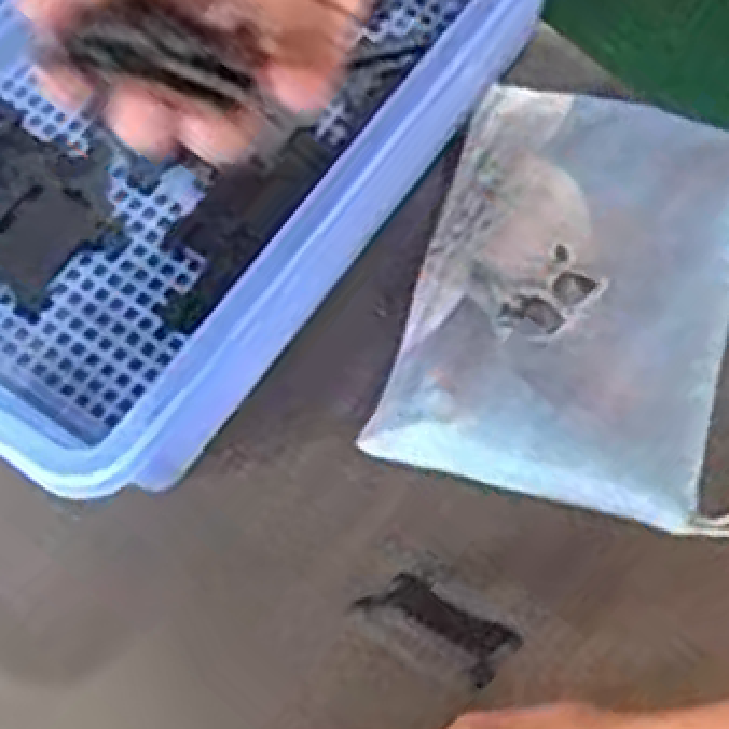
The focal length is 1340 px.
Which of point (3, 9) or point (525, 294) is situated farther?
point (3, 9)

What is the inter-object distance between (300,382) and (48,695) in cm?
14.5

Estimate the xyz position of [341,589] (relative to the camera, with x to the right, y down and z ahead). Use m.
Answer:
(-0.008, 0.081, 0.477)

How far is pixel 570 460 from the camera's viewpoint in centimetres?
46.3

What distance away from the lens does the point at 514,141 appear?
51.7cm

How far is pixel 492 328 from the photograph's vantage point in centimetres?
48.0

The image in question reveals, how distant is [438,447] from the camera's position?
474 mm

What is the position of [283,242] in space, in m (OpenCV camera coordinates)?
(-0.025, -0.038, 0.421)

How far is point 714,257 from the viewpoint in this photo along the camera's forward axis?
19.45 inches

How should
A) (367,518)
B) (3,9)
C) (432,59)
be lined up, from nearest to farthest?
(432,59) < (367,518) < (3,9)

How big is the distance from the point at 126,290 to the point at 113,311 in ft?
0.034

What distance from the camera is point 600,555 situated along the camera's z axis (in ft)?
1.550

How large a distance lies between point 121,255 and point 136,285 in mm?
15

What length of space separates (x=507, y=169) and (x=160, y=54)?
0.190 meters

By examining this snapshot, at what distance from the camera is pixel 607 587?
1.534 ft

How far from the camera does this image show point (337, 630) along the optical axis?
0.469m

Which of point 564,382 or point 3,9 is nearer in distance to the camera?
point 564,382

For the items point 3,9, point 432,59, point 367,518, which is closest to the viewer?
point 432,59

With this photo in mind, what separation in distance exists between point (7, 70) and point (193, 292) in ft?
0.461

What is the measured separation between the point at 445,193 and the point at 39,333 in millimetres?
168

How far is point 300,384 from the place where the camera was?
51.1 centimetres

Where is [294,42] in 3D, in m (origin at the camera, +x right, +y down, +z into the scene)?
(-0.020, -0.094, 0.394)
